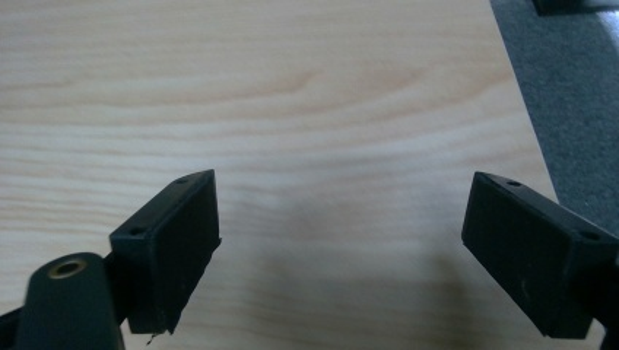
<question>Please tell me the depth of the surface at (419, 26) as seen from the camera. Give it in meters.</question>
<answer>About 0.164 meters</answer>
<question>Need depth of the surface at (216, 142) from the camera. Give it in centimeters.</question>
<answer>About 14.4 centimeters</answer>
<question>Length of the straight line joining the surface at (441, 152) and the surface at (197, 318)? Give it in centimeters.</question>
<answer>About 11.2 centimeters</answer>
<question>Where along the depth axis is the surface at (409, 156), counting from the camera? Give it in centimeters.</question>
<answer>About 13.0 centimeters</answer>
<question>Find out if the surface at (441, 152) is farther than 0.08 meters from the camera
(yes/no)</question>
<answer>Yes</answer>
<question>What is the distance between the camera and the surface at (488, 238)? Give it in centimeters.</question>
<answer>About 8.4 centimeters</answer>
